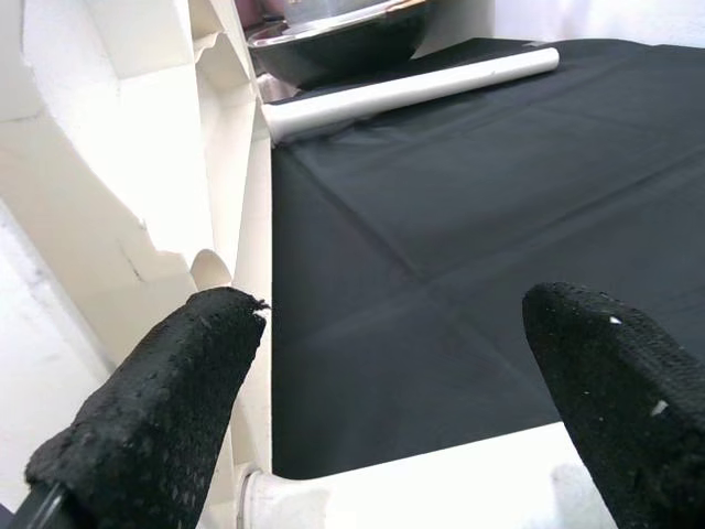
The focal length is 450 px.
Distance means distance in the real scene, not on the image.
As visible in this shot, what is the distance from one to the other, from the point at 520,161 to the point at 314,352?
0.27 meters

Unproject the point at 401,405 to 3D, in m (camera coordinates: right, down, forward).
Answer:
(0.021, 0.066, 0.212)

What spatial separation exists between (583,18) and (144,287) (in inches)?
31.75

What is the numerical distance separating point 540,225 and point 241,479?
0.25 meters

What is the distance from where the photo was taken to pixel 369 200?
40.9 cm

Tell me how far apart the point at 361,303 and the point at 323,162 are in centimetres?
26.8

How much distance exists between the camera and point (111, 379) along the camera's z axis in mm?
64

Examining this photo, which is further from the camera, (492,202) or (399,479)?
(492,202)

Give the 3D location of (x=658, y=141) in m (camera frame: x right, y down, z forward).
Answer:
(0.257, -0.105, 0.380)

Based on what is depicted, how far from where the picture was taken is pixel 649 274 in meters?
0.25

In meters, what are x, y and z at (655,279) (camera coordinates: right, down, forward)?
(0.164, 0.008, 0.245)

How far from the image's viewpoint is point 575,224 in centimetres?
30.7

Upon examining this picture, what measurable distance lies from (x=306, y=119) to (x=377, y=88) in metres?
0.10

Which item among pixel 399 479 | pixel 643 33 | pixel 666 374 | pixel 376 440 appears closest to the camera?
pixel 666 374

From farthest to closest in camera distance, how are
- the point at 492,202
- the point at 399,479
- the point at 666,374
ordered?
1. the point at 492,202
2. the point at 399,479
3. the point at 666,374

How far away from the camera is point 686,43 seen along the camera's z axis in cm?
56.5

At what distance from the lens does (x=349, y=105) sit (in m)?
0.56

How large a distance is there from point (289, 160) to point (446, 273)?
0.31 m

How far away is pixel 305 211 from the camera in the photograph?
415mm

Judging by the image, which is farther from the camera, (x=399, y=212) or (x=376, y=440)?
(x=399, y=212)

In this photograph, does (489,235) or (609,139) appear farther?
(609,139)

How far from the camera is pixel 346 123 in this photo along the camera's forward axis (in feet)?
1.97

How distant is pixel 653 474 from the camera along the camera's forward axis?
0.06 meters
